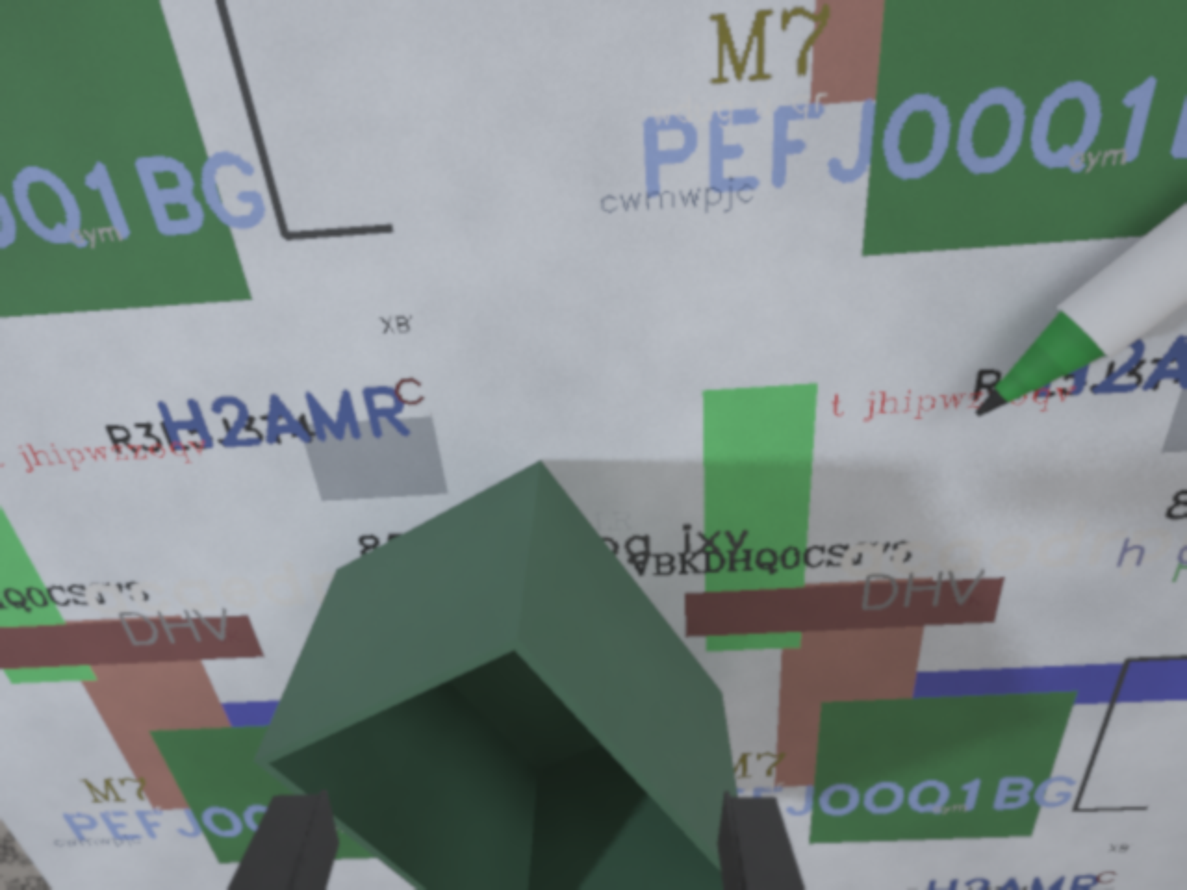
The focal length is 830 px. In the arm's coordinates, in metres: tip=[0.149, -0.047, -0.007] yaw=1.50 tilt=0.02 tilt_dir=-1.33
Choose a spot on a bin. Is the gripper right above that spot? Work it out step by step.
Bin: pixel (494, 729)
Where the gripper would land: (541, 664)
Offset right in the image ≈ -0.021 m
Offset up in the image ≈ -0.091 m
Image right, in the arm's axes = (cos(yaw), sin(yaw)) = (cos(1.50), sin(1.50)) = (0.071, 0.997)
Image up, in the arm's axes = (-sin(yaw), cos(yaw)) = (-0.997, 0.071)
Move = offset right × image right + offset up × image up = -0.021 × (0.071, 0.997) + (-0.091) × (-0.997, 0.071) = (0.089, -0.027) m
Goal = tip + move = (0.149, -0.047) + (0.089, -0.027) = (0.238, -0.074) m
Distance to move = √(0.089² + (-0.027)²) = 0.093 m
Lined up (within 0.02 m)? 0.093 ≥ 0.02, so no
